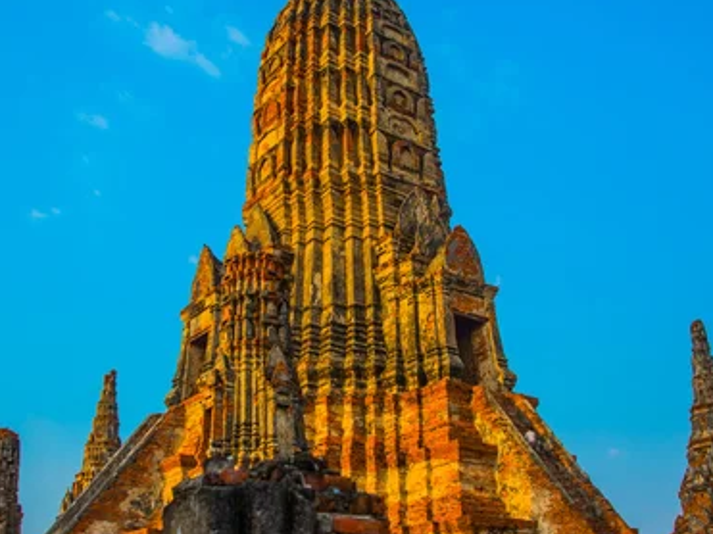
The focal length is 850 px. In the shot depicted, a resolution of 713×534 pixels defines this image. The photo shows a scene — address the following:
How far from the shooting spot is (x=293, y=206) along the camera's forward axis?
2332cm

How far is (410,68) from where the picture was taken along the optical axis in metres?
26.6

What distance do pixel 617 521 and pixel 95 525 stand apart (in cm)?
1037

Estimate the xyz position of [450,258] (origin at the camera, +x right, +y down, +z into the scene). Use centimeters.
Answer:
(232, -22, 2106)

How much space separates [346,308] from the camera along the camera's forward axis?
20640 mm

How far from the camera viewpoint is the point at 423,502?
1648 cm

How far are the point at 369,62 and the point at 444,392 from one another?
11812 mm

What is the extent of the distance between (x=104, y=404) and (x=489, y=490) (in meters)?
14.4

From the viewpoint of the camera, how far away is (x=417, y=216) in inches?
875

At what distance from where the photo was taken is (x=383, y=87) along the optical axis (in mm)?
25423

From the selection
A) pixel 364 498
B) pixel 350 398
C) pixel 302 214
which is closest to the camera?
pixel 364 498

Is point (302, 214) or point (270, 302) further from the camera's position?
point (302, 214)

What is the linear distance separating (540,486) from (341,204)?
9.67 m

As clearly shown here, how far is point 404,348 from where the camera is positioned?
1966 centimetres

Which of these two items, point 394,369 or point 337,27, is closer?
point 394,369

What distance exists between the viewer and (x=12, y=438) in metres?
20.8

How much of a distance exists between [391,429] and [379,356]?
6.93 feet

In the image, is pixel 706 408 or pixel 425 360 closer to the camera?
pixel 425 360

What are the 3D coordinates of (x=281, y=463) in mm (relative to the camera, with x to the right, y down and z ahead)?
(-429, 1125, 4865)

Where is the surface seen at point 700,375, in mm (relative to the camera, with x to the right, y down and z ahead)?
(12307, 3884, 30746)

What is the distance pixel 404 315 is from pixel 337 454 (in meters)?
3.89

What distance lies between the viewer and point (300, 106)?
2515 centimetres

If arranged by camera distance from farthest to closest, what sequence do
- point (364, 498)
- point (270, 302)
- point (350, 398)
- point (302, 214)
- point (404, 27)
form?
point (404, 27), point (302, 214), point (350, 398), point (270, 302), point (364, 498)
